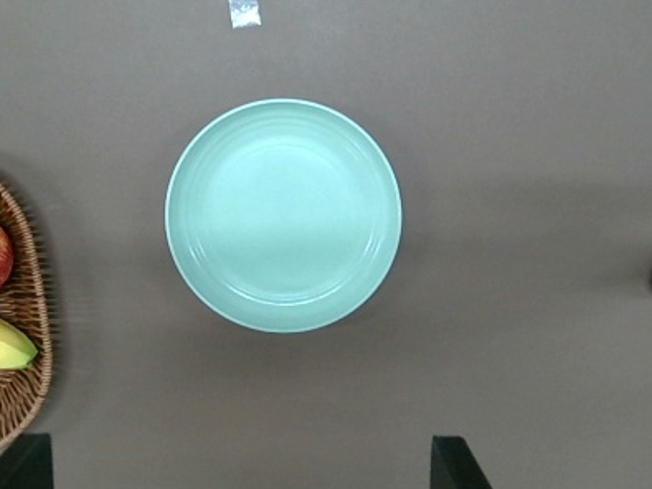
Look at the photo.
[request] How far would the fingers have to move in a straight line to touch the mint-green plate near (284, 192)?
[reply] 39.2 centimetres.
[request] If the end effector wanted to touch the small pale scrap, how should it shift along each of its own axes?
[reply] Left by 2.4 centimetres, up by 19.7 centimetres and forward by 38.7 centimetres.
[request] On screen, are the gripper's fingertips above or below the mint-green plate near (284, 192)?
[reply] Below.
